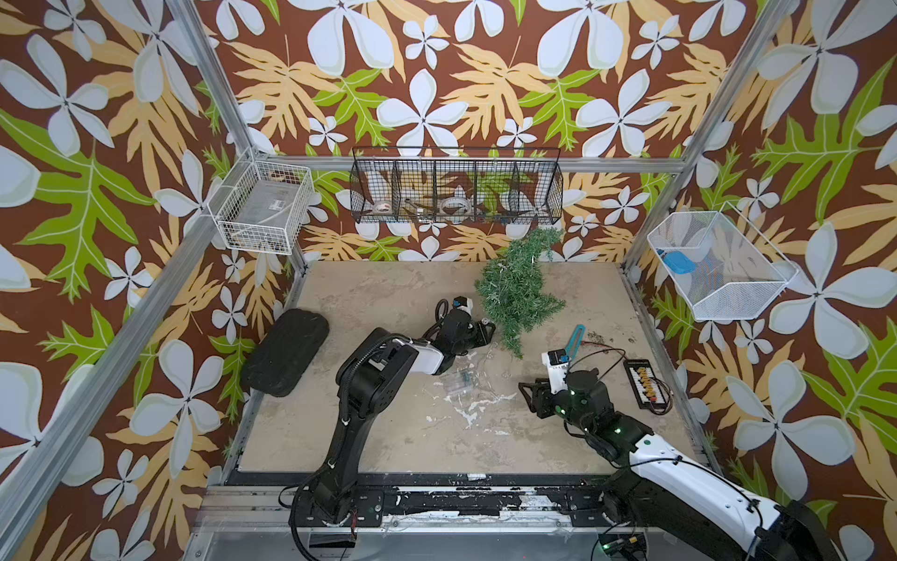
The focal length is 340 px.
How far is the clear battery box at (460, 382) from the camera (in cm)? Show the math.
Opposite edges: (443, 387), (476, 378)
Real size ≈ 9.4 cm
Apparent size = √((476 − 443)² + (387 − 378)²) = 34 px
Depth = focal length × real size ÷ apparent size = 340 × 9.4 ÷ 34 = 94.0 cm
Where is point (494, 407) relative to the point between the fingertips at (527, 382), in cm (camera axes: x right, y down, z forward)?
-7.0, 8.2, 6.3
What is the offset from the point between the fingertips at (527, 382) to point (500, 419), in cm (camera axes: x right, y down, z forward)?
-5.9, 10.6, 4.7
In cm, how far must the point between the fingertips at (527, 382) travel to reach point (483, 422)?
15.7
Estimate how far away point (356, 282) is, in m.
1.188
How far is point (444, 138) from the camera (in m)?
0.912
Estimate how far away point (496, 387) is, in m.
0.945
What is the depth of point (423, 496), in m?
0.779
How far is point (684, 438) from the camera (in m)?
0.868
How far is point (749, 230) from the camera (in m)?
0.759
